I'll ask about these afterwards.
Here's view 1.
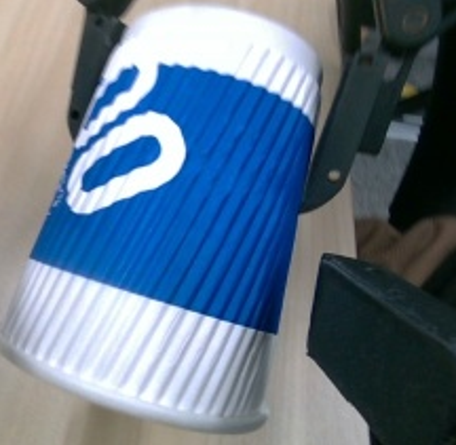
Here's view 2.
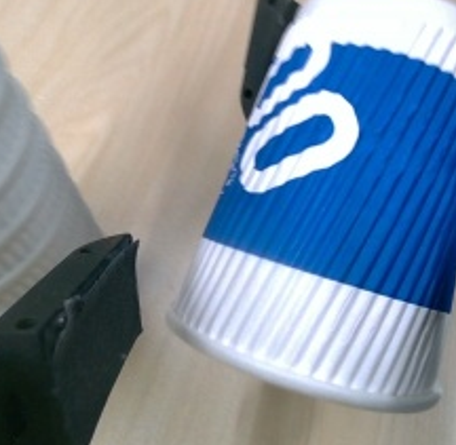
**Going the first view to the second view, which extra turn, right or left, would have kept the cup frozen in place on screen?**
right

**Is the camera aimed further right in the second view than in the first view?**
no

